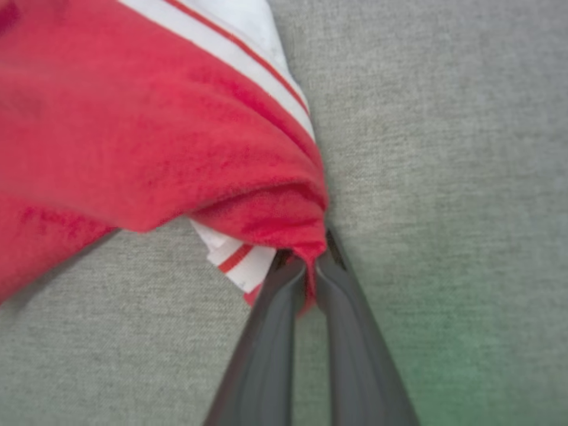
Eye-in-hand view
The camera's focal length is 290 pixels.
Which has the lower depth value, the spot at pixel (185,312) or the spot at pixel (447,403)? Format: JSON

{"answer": "spot at pixel (447,403)"}

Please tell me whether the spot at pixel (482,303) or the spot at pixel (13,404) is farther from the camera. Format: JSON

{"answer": "spot at pixel (13,404)"}

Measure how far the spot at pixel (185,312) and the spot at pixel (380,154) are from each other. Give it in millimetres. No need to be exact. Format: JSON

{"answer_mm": 86}

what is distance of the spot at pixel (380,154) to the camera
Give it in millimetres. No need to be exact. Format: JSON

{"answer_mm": 95}

